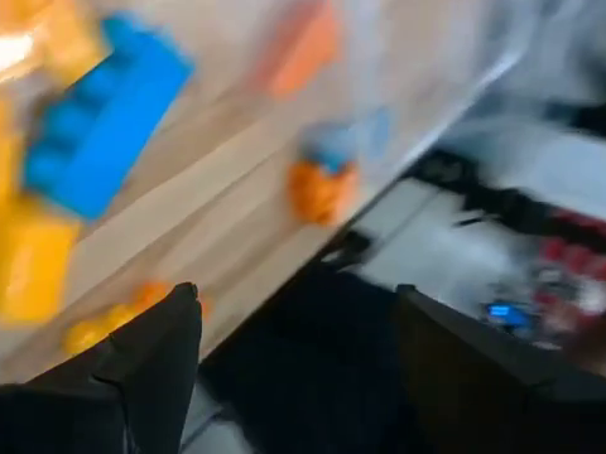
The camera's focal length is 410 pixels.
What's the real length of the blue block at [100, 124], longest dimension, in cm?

12.5cm

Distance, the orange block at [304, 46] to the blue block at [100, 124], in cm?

19.2cm

